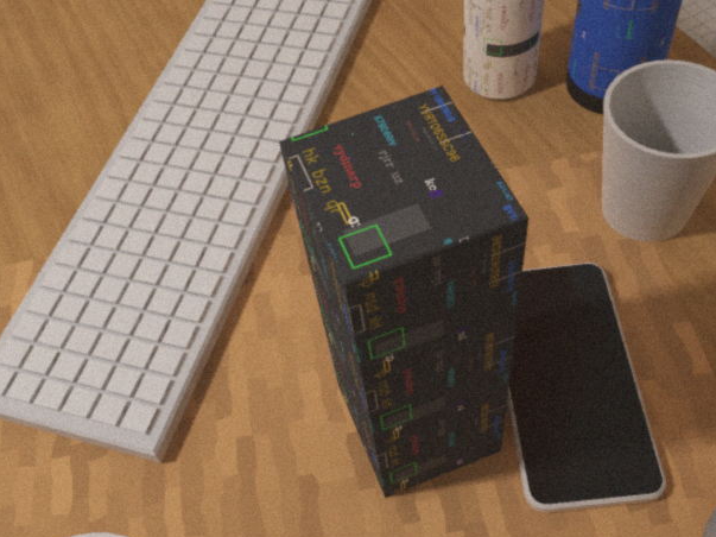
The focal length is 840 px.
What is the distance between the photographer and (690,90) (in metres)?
0.503

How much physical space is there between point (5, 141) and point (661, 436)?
1.661 ft

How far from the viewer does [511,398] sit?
0.469m

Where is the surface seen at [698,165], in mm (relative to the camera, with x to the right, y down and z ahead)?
(185, -56, 461)

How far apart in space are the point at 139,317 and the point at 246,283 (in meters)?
0.071

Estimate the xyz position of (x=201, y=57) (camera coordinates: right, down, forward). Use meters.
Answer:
(-0.120, -0.162, 0.653)

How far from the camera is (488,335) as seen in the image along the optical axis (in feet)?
1.150

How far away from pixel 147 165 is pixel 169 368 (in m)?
0.166

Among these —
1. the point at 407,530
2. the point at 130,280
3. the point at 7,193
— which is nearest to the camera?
the point at 407,530

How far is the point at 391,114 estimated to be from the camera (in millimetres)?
329

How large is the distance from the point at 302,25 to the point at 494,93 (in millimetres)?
163

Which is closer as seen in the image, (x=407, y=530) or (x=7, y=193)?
(x=407, y=530)

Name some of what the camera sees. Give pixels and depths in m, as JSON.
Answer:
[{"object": "keyboard", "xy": [176, 215], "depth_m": 0.559}, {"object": "cup", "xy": [667, 124], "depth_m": 0.525}, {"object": "box", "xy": [412, 280], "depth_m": 0.298}]

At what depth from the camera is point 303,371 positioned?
1.644ft

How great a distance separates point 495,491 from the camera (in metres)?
0.447

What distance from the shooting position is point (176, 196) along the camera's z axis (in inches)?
22.56

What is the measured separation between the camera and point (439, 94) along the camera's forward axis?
333 millimetres
